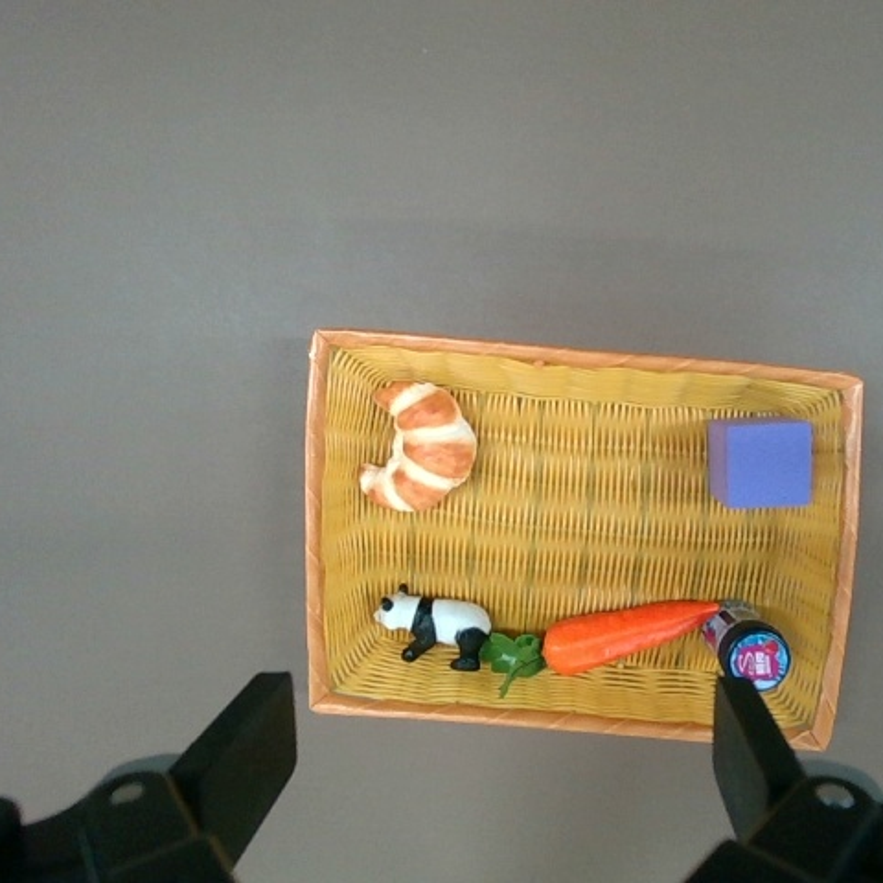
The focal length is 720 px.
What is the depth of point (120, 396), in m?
0.566
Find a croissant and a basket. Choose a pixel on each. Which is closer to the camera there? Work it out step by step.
Croissant: pixel (435, 449), depth: about 51.7 cm
Basket: pixel (585, 510), depth: about 57.4 cm
Compare the depths: 51.7 < 57.4
Closer to the camera: croissant
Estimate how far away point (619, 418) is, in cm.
56.7
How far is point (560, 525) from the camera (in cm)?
57.5
